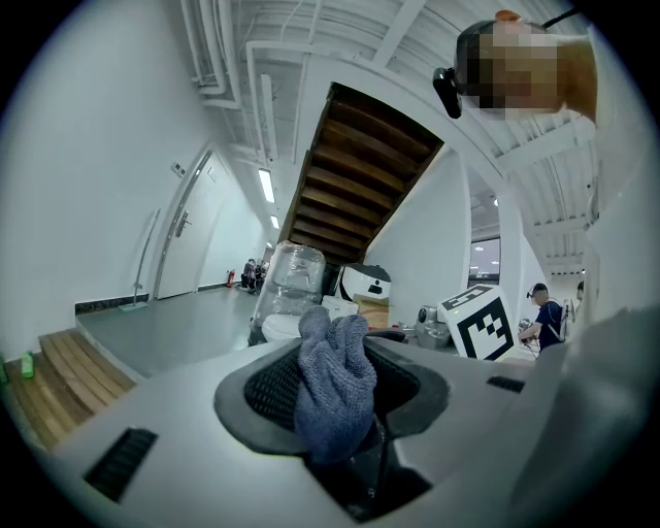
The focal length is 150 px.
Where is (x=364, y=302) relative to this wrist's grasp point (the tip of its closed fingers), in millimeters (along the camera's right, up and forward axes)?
(280, -273, 1162)

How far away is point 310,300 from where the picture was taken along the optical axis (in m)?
1.48

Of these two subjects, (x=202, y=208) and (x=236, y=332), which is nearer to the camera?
(x=236, y=332)

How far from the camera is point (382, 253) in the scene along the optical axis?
7.169 feet

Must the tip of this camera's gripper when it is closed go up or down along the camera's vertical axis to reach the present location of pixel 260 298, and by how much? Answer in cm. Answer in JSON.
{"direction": "down", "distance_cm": 27.8}

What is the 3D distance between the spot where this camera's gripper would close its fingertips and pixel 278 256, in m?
1.43

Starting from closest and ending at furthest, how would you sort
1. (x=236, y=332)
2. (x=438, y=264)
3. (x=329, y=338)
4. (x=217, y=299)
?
(x=329, y=338) → (x=438, y=264) → (x=236, y=332) → (x=217, y=299)

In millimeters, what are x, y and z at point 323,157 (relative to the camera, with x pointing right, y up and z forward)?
(-76, 1163, 1498)

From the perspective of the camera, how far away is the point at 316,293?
1.50 metres

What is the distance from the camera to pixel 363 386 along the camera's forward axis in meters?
0.07

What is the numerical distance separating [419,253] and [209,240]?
3041 millimetres

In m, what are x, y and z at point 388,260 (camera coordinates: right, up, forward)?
(0.767, 0.048, 1.987)

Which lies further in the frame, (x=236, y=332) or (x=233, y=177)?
(x=233, y=177)

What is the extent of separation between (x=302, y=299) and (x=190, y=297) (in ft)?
6.13

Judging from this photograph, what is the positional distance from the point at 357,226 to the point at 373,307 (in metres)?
1.33

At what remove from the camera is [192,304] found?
5.418 feet

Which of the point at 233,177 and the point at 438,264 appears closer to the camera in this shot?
the point at 438,264

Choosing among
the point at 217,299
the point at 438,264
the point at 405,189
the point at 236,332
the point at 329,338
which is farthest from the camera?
the point at 217,299

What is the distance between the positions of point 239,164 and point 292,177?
39.93 inches

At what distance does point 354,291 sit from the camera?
1.49m

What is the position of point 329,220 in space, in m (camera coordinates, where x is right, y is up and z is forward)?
(-0.012, 0.618, 2.140)

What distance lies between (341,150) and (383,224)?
3.617 feet

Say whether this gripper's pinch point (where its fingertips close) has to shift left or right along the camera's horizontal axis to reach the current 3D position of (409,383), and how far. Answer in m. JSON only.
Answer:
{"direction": "right", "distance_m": 0.028}

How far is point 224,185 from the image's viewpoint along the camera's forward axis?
2102 millimetres

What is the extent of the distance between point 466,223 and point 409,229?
2.370ft

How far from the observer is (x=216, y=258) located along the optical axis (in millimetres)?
2579

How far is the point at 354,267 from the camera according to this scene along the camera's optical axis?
63.71 inches
